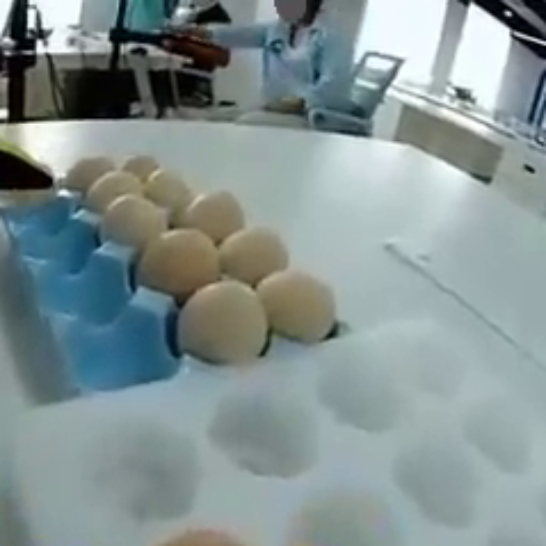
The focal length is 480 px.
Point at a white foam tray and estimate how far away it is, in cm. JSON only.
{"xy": [384, 451], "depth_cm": 18.1}
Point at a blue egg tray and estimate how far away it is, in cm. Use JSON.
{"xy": [110, 330], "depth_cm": 22.2}
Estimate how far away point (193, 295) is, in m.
0.222
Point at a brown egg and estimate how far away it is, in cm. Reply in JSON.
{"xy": [181, 261], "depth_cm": 24.1}
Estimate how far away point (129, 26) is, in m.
1.593
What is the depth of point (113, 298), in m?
0.246
